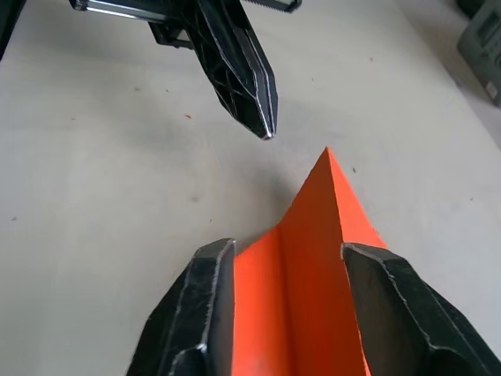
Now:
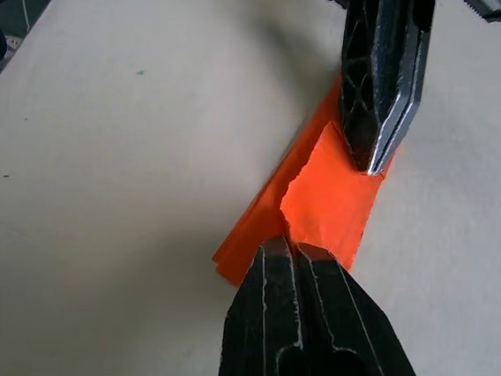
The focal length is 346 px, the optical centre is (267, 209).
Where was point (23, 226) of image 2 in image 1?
out of view
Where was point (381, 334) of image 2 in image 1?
on the gripper
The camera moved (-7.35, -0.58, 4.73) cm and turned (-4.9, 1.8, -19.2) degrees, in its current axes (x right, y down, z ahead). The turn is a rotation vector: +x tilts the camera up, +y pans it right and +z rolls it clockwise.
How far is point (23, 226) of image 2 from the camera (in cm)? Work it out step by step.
Match in image 1: out of view, so can't triangulate
Depth by eye ≈ 9.8 cm
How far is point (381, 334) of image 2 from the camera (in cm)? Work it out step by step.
Match in image 1: it moves with the camera, so can't triangulate
Depth by eye ≈ 6.3 cm
